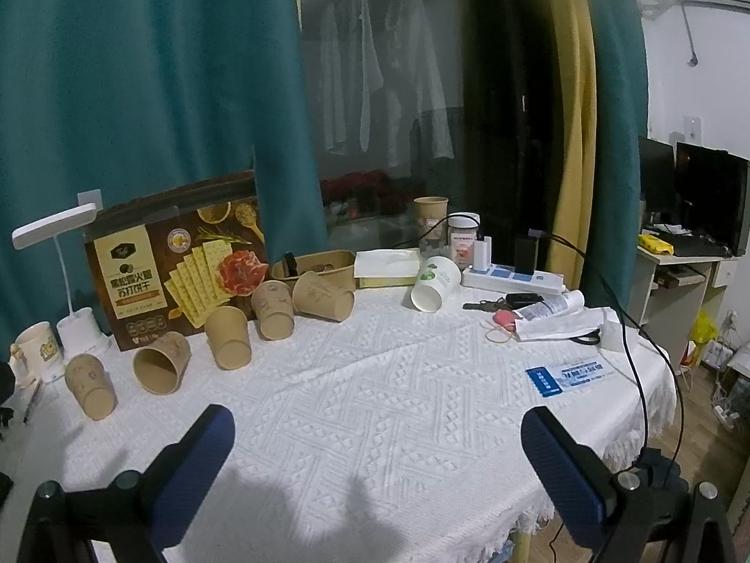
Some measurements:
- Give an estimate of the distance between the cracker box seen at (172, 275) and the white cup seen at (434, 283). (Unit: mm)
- About 461 mm
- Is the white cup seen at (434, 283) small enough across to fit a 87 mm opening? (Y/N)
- Y
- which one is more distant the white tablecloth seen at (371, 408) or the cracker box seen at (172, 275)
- The cracker box
